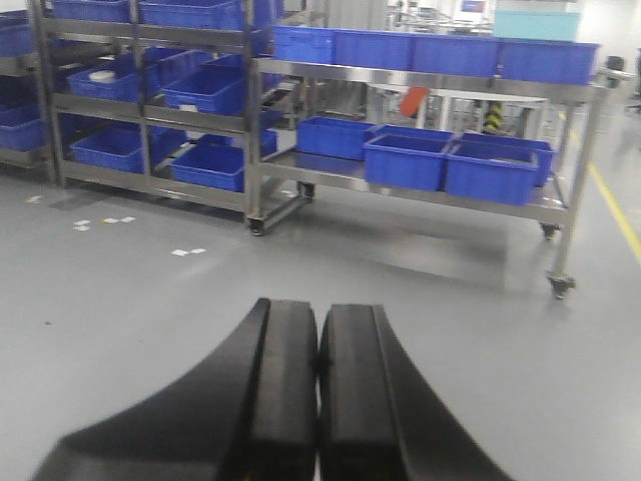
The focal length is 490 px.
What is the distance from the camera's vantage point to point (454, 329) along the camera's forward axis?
1.84 metres

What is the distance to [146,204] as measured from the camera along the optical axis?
9.473 feet

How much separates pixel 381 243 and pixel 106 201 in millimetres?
1614

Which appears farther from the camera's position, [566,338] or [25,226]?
[25,226]

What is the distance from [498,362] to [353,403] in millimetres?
1766

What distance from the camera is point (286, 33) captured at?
2256 mm

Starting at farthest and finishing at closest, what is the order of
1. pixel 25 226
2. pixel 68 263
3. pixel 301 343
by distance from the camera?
pixel 25 226 → pixel 68 263 → pixel 301 343

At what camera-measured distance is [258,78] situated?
2335 millimetres

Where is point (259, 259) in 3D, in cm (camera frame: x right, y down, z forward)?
(-22.6, 18.7, 228.3)

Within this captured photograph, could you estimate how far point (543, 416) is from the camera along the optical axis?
4.725 feet

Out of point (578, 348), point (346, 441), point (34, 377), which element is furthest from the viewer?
point (578, 348)

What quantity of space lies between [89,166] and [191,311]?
4.864 ft

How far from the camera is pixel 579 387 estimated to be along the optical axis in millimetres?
1572

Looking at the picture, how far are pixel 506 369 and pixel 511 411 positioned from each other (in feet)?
0.66

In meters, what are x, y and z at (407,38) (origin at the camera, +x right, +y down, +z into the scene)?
(0.427, -0.783, 2.158)

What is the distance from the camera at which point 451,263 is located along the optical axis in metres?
2.37

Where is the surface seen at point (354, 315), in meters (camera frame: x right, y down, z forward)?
(0.010, 0.020, 0.104)

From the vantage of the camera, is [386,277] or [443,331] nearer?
[443,331]

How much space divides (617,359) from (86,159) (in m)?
2.76

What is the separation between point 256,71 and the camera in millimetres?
2319

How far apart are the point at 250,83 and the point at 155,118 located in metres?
0.60

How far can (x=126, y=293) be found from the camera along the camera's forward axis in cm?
194.8

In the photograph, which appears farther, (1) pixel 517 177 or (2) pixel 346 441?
(1) pixel 517 177
